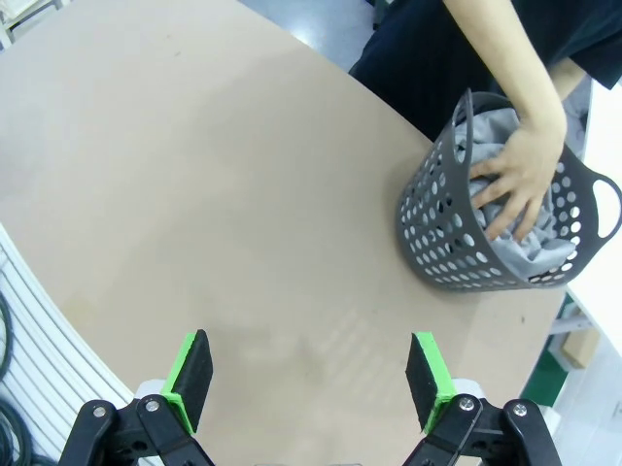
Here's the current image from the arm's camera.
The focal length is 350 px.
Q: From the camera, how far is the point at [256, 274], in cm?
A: 45 centimetres
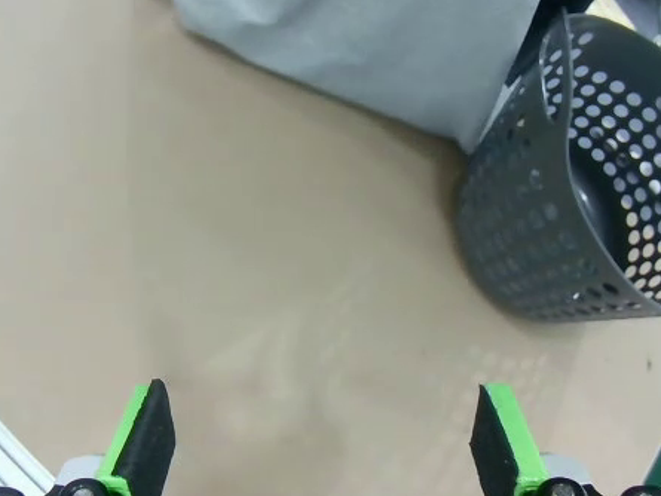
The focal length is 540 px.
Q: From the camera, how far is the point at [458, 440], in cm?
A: 45 centimetres
